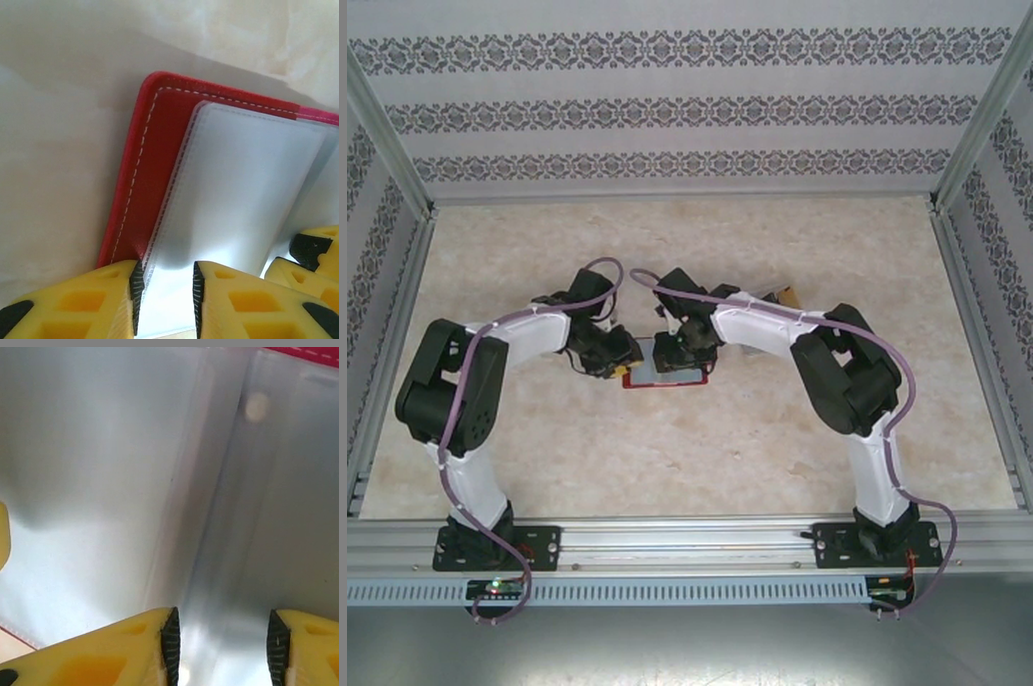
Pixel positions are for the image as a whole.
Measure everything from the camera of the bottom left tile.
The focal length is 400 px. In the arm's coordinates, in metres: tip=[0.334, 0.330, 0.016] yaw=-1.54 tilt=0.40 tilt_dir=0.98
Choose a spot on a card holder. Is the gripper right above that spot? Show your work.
Card holder: pixel (235, 492)
Spot straight below the gripper: (227, 627)
Gap right in the picture ≈ 0.002 m
Gap up in the picture ≈ 0.034 m
Picture right, in the arm's axes = (cos(yaw), sin(yaw)) = (cos(-1.54), sin(-1.54)) = (0.031, -1.000)
Picture up, in the arm's axes = (-sin(yaw), cos(yaw)) = (1.000, 0.031)
Move = gap right × picture right + gap up × picture up = 0.002 × (0.031, -1.000) + 0.034 × (1.000, 0.031) = (0.034, -0.001) m
New position = tip + move = (0.334, 0.330) + (0.034, -0.001) = (0.368, 0.329) m
Distance to move = √(0.034² + (-0.001)²) = 0.034 m
Lined up (within 0.02 m)? 0.034 ≥ 0.02, so no
